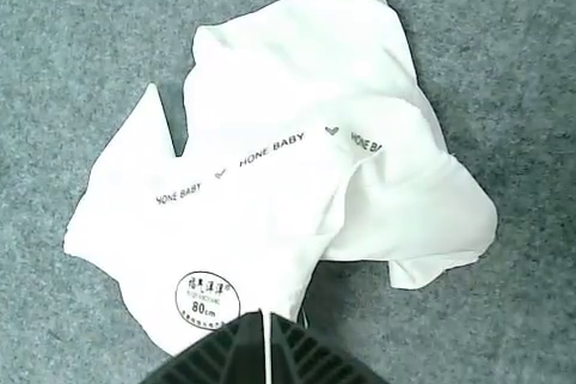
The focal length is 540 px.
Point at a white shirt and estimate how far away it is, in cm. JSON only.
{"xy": [271, 197], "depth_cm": 20.2}
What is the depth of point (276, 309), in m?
0.195
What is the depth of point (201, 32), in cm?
26.5
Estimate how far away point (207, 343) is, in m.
0.117
